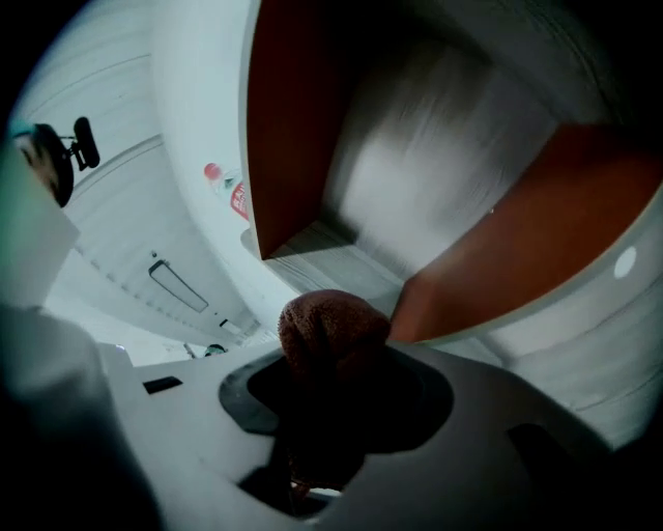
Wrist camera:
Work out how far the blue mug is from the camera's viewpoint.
I'd need a view that shows the blue mug, and this one doesn't.

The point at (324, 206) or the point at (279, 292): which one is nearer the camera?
The point at (324, 206)

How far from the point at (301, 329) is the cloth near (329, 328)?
Around 1.5 cm

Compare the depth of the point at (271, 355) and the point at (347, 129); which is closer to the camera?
The point at (271, 355)

